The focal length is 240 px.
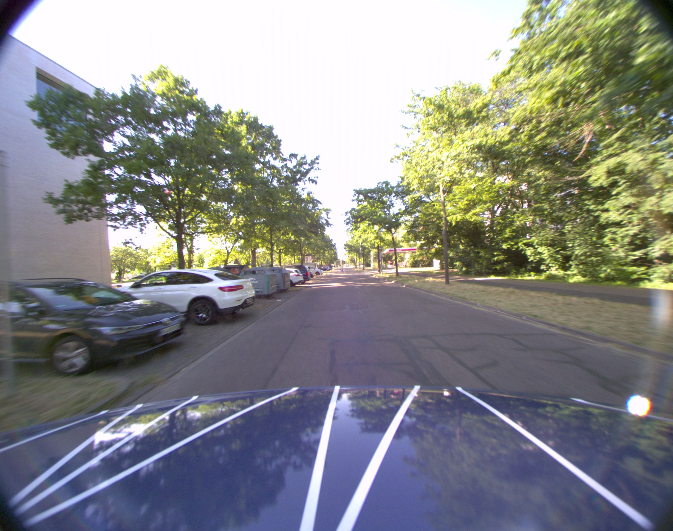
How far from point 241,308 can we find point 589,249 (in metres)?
18.1

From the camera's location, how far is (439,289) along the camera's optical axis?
12.4 m

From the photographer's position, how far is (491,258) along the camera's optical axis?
62.3 ft

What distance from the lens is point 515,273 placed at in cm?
1785

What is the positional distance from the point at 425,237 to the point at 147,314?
38688 mm

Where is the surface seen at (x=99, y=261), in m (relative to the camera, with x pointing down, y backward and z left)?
(-0.53, -18.01, 18.18)

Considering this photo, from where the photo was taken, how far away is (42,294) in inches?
163

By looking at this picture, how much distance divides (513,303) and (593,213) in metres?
9.85

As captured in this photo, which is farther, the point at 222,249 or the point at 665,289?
the point at 222,249

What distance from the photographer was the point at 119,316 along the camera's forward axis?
4.29 meters

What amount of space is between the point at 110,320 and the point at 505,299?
35.4 feet

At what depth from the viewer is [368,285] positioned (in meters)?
17.3

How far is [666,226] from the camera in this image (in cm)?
1085

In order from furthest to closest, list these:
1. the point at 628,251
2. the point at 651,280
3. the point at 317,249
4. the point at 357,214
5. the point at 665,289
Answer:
the point at 317,249 > the point at 357,214 > the point at 628,251 > the point at 651,280 > the point at 665,289

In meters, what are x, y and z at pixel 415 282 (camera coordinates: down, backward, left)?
(1.02, -17.16, -5.66)

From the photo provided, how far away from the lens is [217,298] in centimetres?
661

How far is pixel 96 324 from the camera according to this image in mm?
3808

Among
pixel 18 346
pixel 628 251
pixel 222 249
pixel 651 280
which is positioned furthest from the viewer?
pixel 222 249

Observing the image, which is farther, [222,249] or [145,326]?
[222,249]

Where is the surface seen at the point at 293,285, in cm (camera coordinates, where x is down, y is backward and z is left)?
(148, -1983, 370)

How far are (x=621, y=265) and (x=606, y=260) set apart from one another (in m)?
2.86

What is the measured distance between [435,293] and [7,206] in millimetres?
24693
